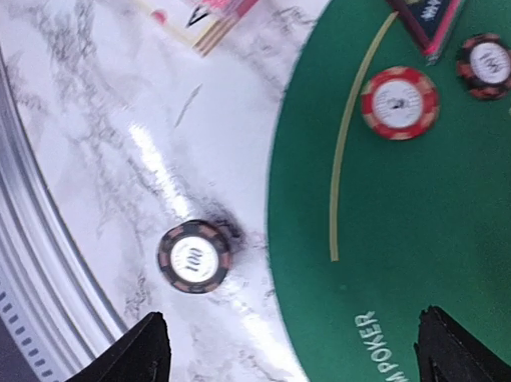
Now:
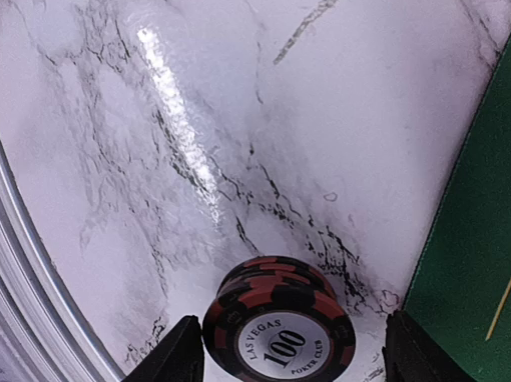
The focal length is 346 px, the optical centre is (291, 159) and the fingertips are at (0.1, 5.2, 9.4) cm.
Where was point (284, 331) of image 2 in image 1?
[191, 248]
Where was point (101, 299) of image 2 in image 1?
[110, 270]
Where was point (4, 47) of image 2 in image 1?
[46, 137]
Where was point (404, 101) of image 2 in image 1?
[238, 130]
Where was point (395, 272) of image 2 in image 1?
[256, 219]
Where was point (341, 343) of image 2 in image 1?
[217, 251]
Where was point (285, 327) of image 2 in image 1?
[191, 246]
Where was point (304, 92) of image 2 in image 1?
[190, 137]
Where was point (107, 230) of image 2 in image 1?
[111, 224]
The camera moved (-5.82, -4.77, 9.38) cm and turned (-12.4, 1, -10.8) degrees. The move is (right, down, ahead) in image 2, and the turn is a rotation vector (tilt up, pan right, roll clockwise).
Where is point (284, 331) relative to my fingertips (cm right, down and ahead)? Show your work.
Match in image 1: (191, 248)
Lens distortion: large, but it has little effect on this depth
Without the rotation = (191, 248) rotated by (12.4, -1, 10.8) degrees = (179, 152)
Parallax in y = 152 - 331 = -179 px
Pixels from centre = 152 - 159 = -7 px
Depth = (focal length * move down - pixels from centre * move ahead) / parallax = (346 * (-4.77) - (-7) * 9.38) / (-179) = (-1650.42 - (-65.66)) / (-179) = -1584.76 / (-179) = 8.9 cm
Right of the camera: about -0.2 cm
Down from the camera: about 4.8 cm
Offset = (right, down, depth) - fingertips = (-0.2, 4.8, 8.9) - (0.1, 5.2, 9.4) = (-0.3, -0.4, -0.5) cm
If I closed now, would that point be between the fingertips? yes
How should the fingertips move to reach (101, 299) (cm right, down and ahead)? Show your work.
Match in image 1: (110, 270)
Lens distortion: large, but it has little effect on this depth
Without the rotation = (110, 270) rotated by (12.4, -1, 10.8) degrees = (98, 158)
Parallax in y = 158 - 299 = -141 px
Pixels from centre = 158 - 159 = -1 px
Depth = (focal length * move down - pixels from centre * move ahead) / parallax = (346 * (-4.77) - (-1) * 9.38) / (-141) = (-1650.42 - (-9.38)) / (-141) = -1641.04 / (-141) = 11.6 cm
Right of the camera: about -7.6 cm
Down from the camera: about 5.6 cm
Offset = (right, down, depth) - fingertips = (-7.6, 5.6, 11.6) - (0.1, 5.2, 9.4) = (-7.7, 0.4, 2.2) cm
If I closed now, would that point be between the fingertips? no
